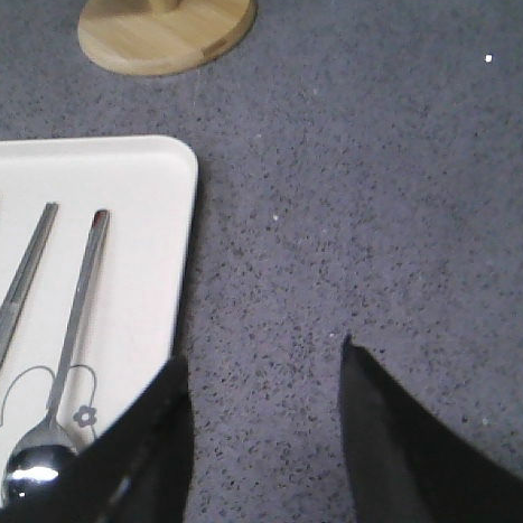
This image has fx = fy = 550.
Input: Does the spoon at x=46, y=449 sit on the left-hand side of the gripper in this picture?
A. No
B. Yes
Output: B
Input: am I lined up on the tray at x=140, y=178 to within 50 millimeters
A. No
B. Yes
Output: A
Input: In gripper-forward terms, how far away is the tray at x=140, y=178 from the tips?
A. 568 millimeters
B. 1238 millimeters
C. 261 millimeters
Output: C
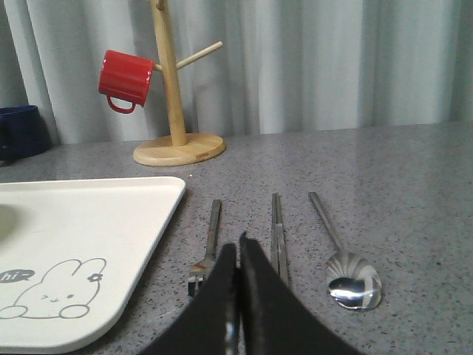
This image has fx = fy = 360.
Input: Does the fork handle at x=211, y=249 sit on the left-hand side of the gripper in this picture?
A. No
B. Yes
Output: B
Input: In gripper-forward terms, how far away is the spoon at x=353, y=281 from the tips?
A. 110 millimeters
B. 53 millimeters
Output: A
